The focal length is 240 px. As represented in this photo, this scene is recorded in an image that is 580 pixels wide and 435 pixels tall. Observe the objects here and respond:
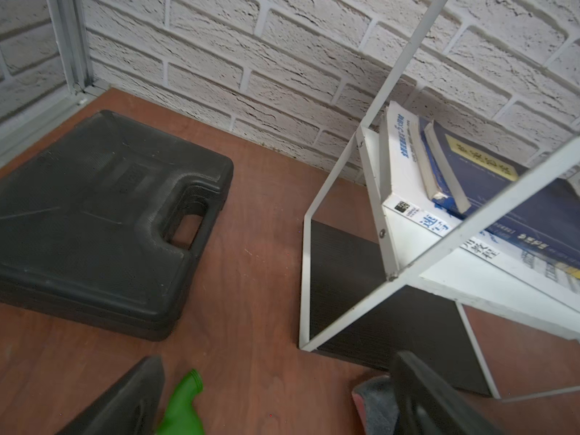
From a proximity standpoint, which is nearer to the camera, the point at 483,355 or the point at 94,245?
the point at 94,245

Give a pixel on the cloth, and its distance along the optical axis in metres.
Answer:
(376, 399), 0.269 metres

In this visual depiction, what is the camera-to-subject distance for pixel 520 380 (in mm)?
391

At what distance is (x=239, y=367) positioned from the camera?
0.247 meters

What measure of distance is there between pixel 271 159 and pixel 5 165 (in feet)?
1.311

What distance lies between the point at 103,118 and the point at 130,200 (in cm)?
13.6

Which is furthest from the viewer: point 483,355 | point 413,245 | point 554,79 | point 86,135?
point 554,79

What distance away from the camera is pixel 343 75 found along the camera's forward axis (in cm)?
45.8

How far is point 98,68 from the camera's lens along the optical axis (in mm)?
462

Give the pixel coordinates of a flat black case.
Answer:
(80,218)

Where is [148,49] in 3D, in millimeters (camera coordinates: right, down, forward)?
(-262, -288, 441)

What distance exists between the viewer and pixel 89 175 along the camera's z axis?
243 mm

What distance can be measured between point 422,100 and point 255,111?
32.6cm

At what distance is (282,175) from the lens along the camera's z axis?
0.479 meters

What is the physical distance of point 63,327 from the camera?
0.691 ft

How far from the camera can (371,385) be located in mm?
278

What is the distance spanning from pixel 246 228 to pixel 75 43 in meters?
0.434

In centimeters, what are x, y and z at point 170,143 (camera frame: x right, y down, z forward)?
(-15.7, -9.0, 31.4)

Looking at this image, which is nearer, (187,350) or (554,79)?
(187,350)
